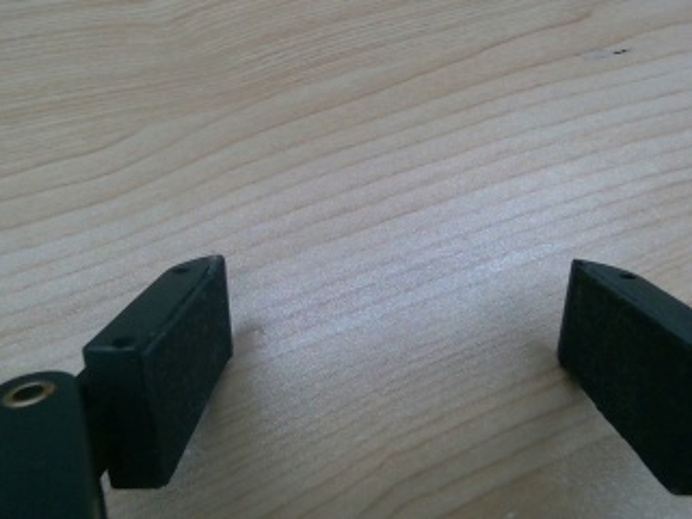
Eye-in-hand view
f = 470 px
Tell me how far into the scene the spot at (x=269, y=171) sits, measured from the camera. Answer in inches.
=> 5.2 in.
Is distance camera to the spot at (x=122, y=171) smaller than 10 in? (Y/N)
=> Y.
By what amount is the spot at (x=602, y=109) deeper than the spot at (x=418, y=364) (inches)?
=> 1.4 in.
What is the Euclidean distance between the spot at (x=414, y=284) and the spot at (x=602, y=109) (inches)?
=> 3.4 in.
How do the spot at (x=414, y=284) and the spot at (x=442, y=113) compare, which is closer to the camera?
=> The spot at (x=414, y=284).
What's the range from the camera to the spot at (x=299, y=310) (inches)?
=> 4.5 in.
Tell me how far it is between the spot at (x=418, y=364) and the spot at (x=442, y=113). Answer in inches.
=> 3.1 in.
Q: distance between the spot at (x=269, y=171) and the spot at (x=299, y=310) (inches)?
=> 1.7 in.
